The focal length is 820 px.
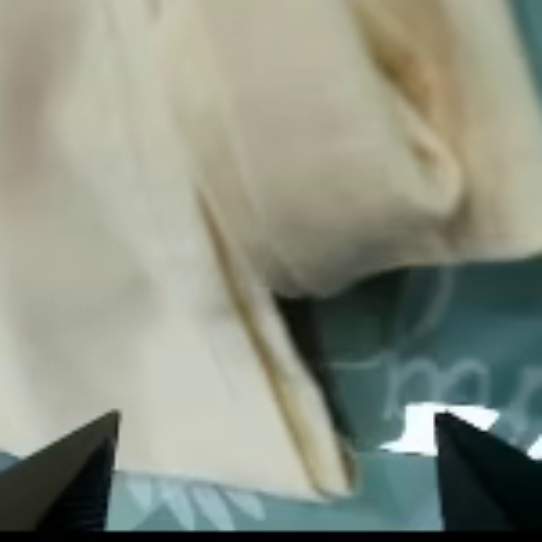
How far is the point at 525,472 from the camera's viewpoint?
0.513 ft

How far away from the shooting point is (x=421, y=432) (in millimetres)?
187

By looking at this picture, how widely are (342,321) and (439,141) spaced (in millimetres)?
53

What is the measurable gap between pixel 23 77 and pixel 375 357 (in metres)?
0.113

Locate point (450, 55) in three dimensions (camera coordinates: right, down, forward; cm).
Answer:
(3.1, -3.7, 14.3)

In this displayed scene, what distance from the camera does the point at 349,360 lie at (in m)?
0.193

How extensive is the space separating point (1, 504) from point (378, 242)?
8.5cm

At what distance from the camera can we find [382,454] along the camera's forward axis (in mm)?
199

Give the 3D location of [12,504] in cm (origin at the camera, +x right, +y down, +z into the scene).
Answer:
(-4.4, 4.0, 13.9)

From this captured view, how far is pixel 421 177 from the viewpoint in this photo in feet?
0.497

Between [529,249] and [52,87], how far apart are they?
125mm

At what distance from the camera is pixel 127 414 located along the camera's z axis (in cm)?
24.5

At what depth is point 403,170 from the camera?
15.3 cm

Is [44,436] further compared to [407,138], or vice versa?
[44,436]

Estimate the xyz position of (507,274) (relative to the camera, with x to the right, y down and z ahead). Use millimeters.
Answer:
(45, 1, 155)

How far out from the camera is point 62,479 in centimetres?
15.3

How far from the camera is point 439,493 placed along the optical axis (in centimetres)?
19.0

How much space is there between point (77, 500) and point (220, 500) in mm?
97
